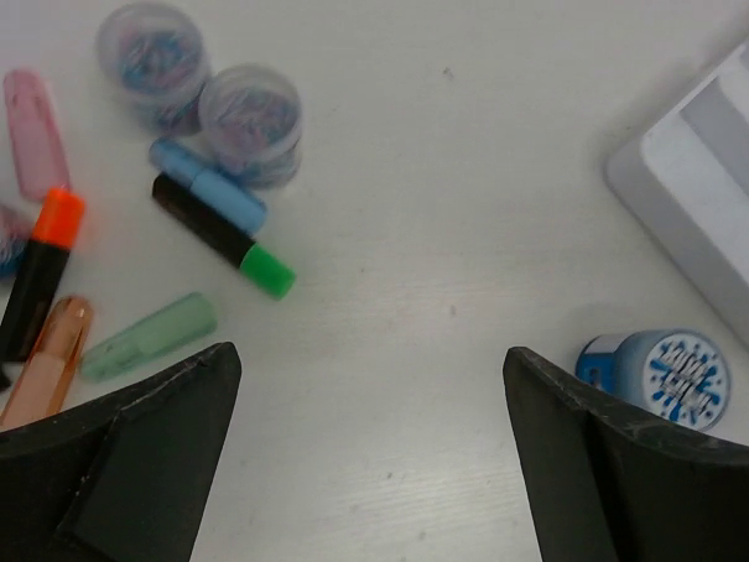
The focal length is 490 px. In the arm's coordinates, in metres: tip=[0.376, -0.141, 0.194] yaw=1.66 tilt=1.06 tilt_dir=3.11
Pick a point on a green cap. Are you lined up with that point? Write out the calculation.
Green cap: at (260, 265)
Where the gripper would land if lowered straight down: (324, 369)
Error right in the picture ≈ -0.043 m
Error up in the picture ≈ 0.063 m
Picture right, in the arm's axes = (cos(yaw), sin(yaw)) = (cos(1.66), sin(1.66)) = (-0.089, 0.996)
Picture up, in the arm's axes = (-sin(yaw), cos(yaw)) = (-0.996, -0.089)
Move = error right × picture right + error up × picture up = -0.043 × (-0.089, 0.996) + 0.063 × (-0.996, -0.089) = (-0.059, -0.048) m
New position = tip + move = (0.376, -0.141) + (-0.059, -0.048) = (0.317, -0.189) m
Distance to move = √((-0.059)² + (-0.048)²) = 0.076 m
Lined up (within 0.02 m)? 0.076 ≥ 0.02, so no
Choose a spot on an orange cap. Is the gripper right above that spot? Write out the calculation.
Orange cap: at (56, 228)
Where the gripper would land if lowered straight down: (324, 369)
Error right in the picture ≈ -0.160 m
Error up in the picture ≈ 0.080 m
Picture right, in the arm's axes = (cos(yaw), sin(yaw)) = (cos(1.66), sin(1.66)) = (-0.089, 0.996)
Picture up, in the arm's axes = (-sin(yaw), cos(yaw)) = (-0.996, -0.089)
Move = error right × picture right + error up × picture up = -0.160 × (-0.089, 0.996) + 0.080 × (-0.996, -0.089) = (-0.065, -0.166) m
New position = tip + move = (0.376, -0.141) + (-0.065, -0.166) = (0.311, -0.307) m
Distance to move = √((-0.065)² + (-0.166)²) = 0.178 m
Lined up (within 0.02 m)? 0.178 ≥ 0.02, so no
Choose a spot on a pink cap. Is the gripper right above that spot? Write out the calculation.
Pink cap: at (40, 160)
Where the gripper would land if lowered straight down: (324, 369)
Error right in the picture ≈ -0.176 m
Error up in the picture ≈ 0.124 m
Picture right, in the arm's axes = (cos(yaw), sin(yaw)) = (cos(1.66), sin(1.66)) = (-0.089, 0.996)
Picture up, in the arm's axes = (-sin(yaw), cos(yaw)) = (-0.996, -0.089)
Move = error right × picture right + error up × picture up = -0.176 × (-0.089, 0.996) + 0.124 × (-0.996, -0.089) = (-0.108, -0.186) m
New position = tip + move = (0.376, -0.141) + (-0.108, -0.186) = (0.268, -0.327) m
Distance to move = √((-0.108)² + (-0.186)²) = 0.215 m
Lined up (within 0.02 m)? 0.215 ≥ 0.02, so no
